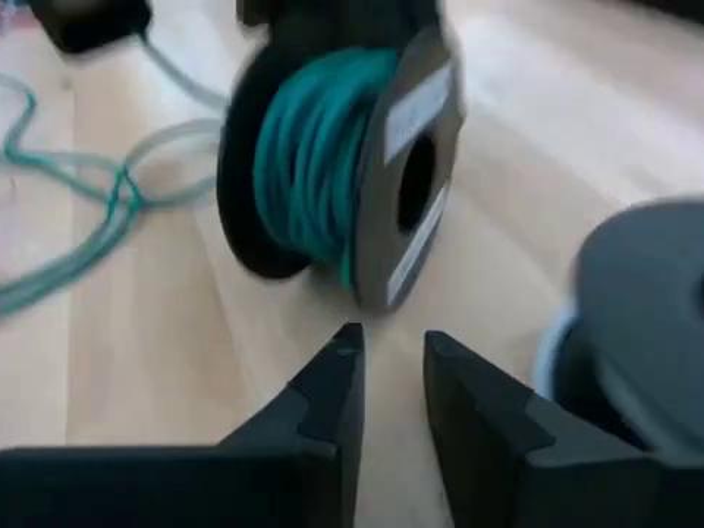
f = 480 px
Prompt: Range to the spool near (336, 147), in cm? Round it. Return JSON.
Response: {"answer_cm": 10}

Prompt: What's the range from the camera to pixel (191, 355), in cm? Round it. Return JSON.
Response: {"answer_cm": 13}

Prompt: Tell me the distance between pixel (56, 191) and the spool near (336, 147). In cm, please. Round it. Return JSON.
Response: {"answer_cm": 15}

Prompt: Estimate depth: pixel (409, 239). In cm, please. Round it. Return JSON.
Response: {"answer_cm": 12}

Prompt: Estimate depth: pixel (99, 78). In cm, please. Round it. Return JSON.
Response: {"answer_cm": 27}

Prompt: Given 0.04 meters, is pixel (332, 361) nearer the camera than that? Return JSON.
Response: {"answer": false}

